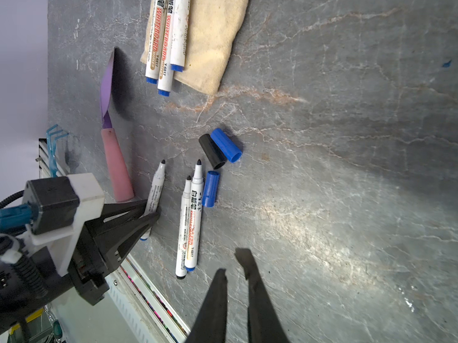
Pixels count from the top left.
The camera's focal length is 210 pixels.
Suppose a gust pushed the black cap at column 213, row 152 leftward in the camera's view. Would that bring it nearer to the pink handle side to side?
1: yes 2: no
1
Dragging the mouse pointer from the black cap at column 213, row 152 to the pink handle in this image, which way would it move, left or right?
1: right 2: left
2
